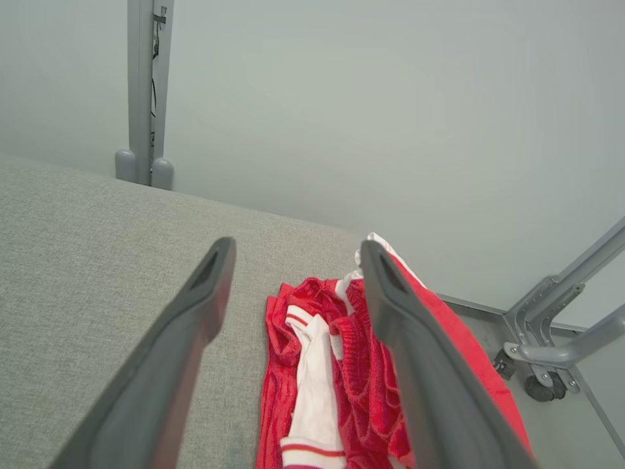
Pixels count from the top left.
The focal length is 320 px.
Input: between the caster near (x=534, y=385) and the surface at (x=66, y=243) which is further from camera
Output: the caster near (x=534, y=385)
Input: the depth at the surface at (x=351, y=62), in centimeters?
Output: about 50.5 cm
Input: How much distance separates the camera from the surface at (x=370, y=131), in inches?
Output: about 22.8 in
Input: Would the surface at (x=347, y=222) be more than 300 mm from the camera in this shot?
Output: yes
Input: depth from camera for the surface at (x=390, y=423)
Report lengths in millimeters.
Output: about 172 mm
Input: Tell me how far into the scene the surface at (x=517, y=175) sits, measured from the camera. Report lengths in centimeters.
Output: about 63.4 cm
